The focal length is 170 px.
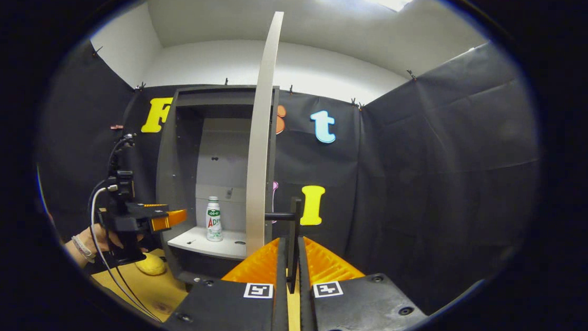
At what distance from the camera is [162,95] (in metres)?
0.84

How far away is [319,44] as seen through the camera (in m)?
1.43

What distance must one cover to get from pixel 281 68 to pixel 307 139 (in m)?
0.83

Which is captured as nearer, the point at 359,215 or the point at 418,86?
the point at 418,86

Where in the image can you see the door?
[260, 142]

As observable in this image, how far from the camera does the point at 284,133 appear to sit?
100.9cm

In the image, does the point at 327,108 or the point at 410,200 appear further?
the point at 327,108

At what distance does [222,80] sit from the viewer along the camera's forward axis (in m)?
1.15

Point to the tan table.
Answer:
[136, 287]

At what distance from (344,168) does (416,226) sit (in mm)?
610

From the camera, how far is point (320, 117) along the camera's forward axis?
1.08m

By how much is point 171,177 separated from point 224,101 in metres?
0.35

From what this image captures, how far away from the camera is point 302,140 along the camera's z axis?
3.370 feet

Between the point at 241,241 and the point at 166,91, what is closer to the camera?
the point at 241,241

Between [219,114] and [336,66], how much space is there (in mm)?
1355

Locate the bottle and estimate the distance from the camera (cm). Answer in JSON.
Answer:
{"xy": [213, 218], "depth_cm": 51.2}

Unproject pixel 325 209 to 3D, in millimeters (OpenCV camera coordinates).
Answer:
(198, 308, 998)

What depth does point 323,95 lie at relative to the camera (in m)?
1.20

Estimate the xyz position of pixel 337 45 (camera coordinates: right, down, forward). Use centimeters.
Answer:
(51.6, -152.5, 140.4)

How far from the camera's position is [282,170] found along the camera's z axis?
0.97 meters
